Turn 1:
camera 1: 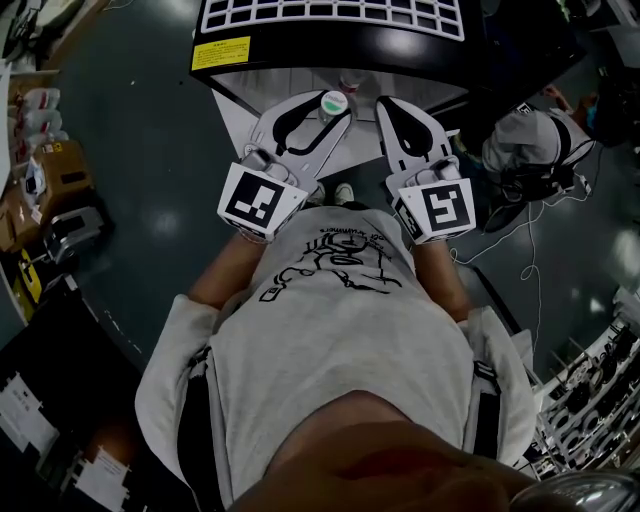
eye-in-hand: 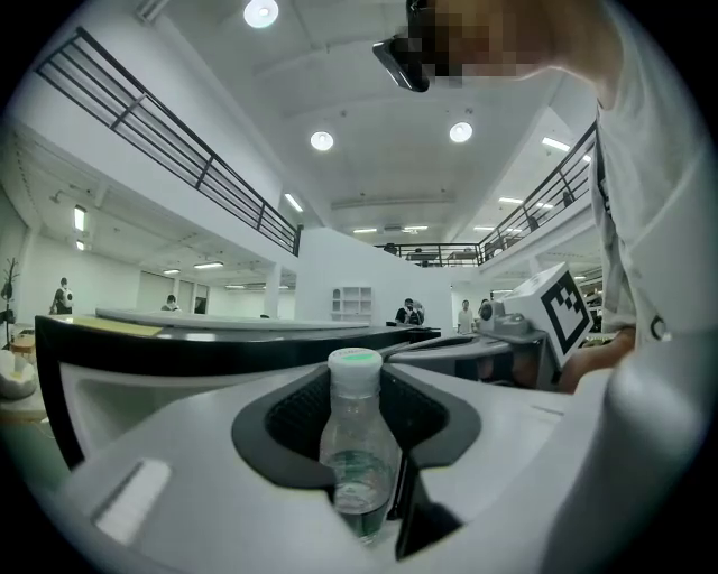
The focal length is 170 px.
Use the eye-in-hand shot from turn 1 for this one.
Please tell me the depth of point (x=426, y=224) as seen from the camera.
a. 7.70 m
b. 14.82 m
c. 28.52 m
a
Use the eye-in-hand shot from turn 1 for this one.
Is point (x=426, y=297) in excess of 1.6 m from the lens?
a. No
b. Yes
b
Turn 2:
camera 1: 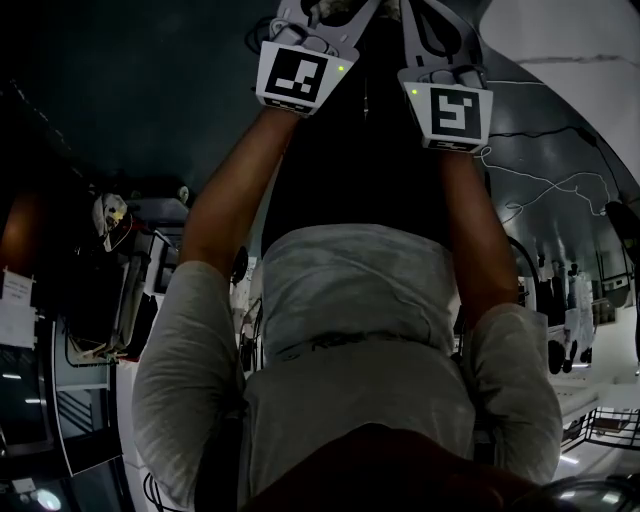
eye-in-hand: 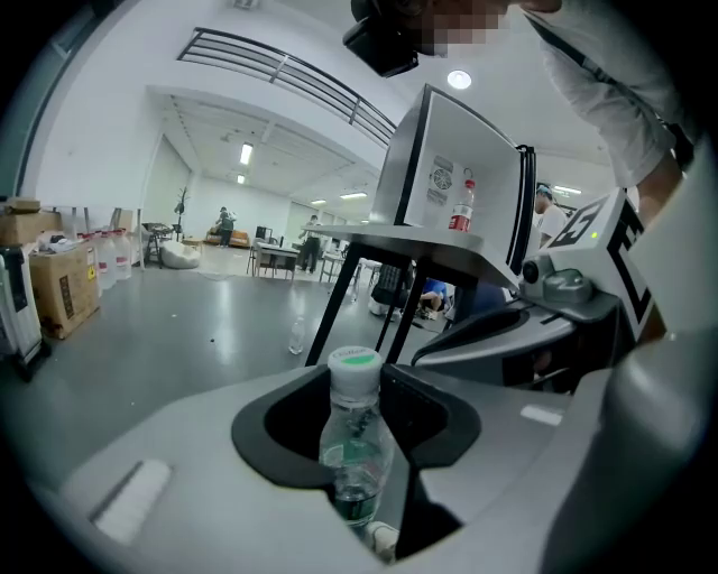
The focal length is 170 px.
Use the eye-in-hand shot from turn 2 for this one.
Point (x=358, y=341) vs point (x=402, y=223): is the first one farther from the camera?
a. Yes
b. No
a
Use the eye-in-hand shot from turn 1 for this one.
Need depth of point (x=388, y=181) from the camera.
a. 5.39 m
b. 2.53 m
a
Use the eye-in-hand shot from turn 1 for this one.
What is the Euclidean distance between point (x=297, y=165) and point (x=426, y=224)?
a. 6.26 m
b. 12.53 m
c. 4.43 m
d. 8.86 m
a
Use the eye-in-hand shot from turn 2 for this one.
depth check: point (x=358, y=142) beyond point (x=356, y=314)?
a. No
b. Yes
b
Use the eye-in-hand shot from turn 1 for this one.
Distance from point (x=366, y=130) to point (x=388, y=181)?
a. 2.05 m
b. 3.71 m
a
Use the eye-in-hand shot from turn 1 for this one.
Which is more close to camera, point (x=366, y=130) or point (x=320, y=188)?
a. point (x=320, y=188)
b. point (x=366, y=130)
b
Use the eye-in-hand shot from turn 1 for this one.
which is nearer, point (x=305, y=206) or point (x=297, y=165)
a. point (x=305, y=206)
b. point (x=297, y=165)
b
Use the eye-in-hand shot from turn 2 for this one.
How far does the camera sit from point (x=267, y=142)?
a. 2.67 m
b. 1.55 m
a
